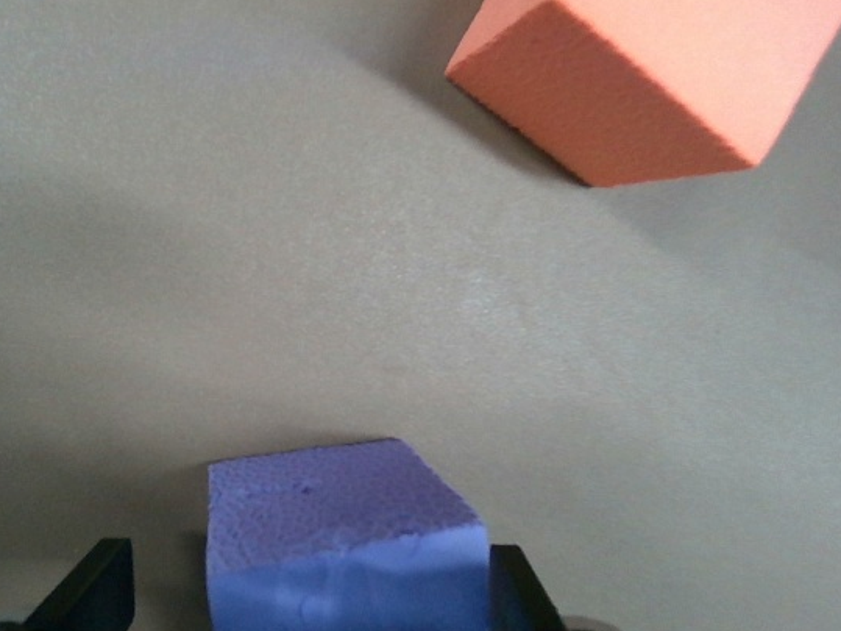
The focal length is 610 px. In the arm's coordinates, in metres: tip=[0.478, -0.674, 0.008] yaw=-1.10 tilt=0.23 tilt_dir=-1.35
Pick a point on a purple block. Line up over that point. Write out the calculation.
Purple block: at (337, 567)
Going straight down, the gripper lands at: (311, 574)
Gap right in the image ≈ -0.001 m
Gap up in the image ≈ 0.024 m
Image right, in the arm's axes = (cos(yaw), sin(yaw)) = (cos(-1.10), sin(-1.10)) = (0.454, -0.891)
Image up, in the arm's axes = (-sin(yaw), cos(yaw)) = (0.891, 0.454)
Move = gap right × image right + gap up × image up = -0.001 × (0.454, -0.891) + 0.024 × (0.891, 0.454) = (0.021, 0.012) m
New position = tip + move = (0.478, -0.674) + (0.021, 0.012) = (0.499, -0.662) m
Distance to move = √(0.021² + 0.012²) = 0.024 m
Lined up before the move (within 0.02 m)? 0.024 ≥ 0.02, so no
